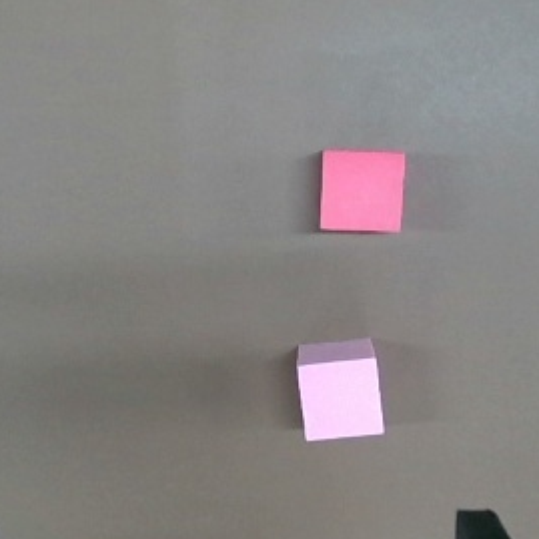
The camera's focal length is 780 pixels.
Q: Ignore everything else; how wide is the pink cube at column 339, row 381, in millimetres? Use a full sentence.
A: The physical width of the pink cube at column 339, row 381 comes out to 59 millimetres.
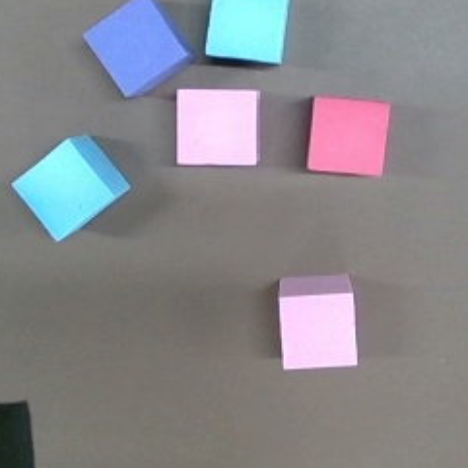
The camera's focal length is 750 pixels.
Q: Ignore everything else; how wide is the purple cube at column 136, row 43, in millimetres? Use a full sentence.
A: The physical width of the purple cube at column 136, row 43 comes out to 65 millimetres.
